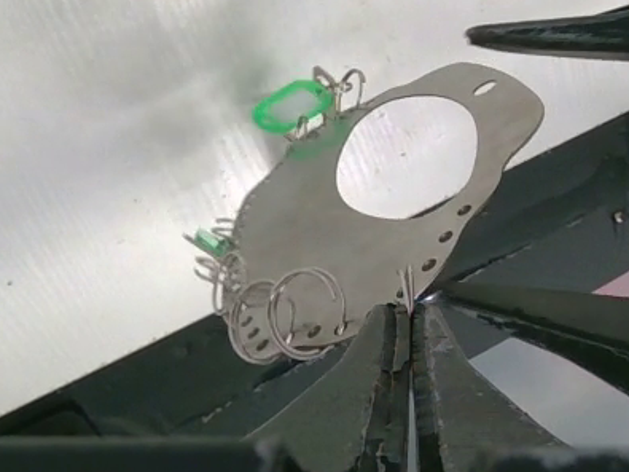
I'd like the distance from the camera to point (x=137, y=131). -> approx. 373 mm
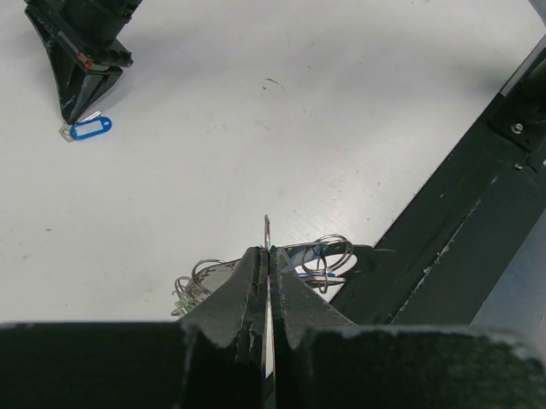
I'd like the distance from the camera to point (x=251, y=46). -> approx. 525 mm
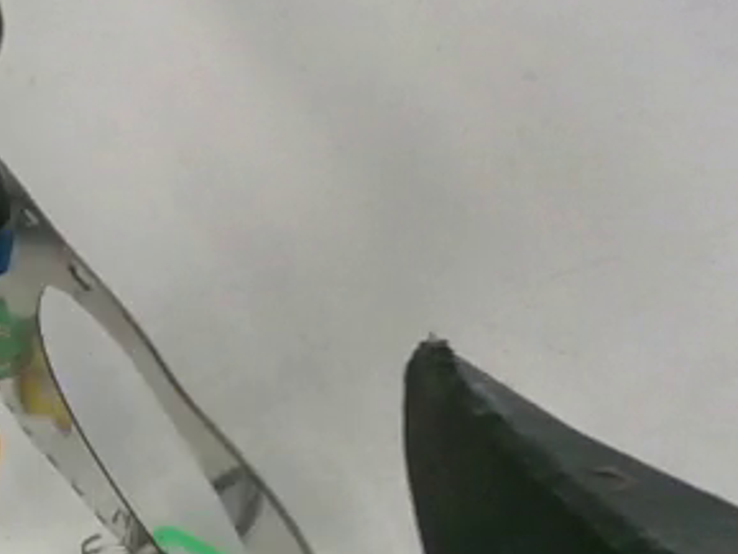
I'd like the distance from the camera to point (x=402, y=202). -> approx. 400 mm
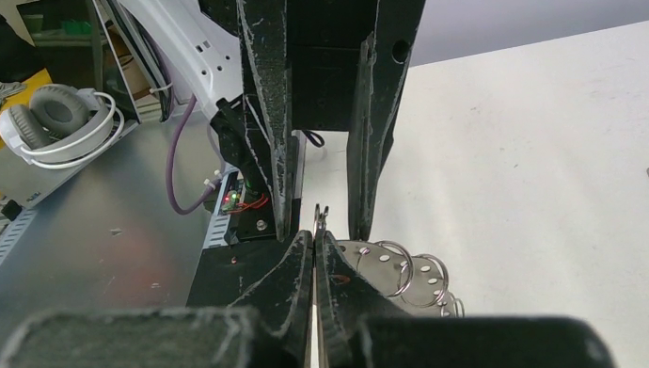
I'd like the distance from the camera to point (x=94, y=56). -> approx. 795 mm
